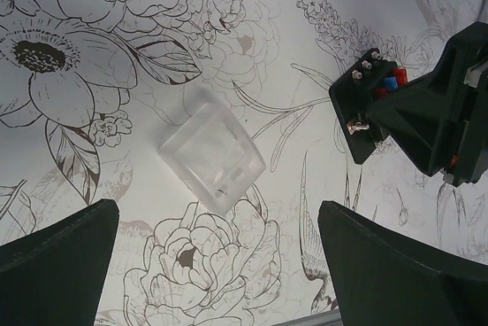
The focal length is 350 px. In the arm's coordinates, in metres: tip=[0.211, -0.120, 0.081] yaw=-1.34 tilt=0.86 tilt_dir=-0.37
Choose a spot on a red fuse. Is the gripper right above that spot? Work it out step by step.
Red fuse: at (400, 74)
Going straight down, the gripper lands at: (142, 174)
Error right in the picture ≈ 0.225 m
Error up in the picture ≈ 0.064 m
Picture right, in the arm's axes = (cos(yaw), sin(yaw)) = (cos(-1.34), sin(-1.34)) = (0.229, -0.973)
Picture up, in the arm's axes = (-sin(yaw), cos(yaw)) = (0.973, 0.229)
Move = error right × picture right + error up × picture up = 0.225 × (0.229, -0.973) + 0.064 × (0.973, 0.229) = (0.114, -0.204) m
New position = tip + move = (0.211, -0.120) + (0.114, -0.204) = (0.325, -0.324) m
Length of the move = √(0.114² + (-0.204)²) = 0.234 m
Lined up (within 0.02 m)? 0.234 ≥ 0.02, so no
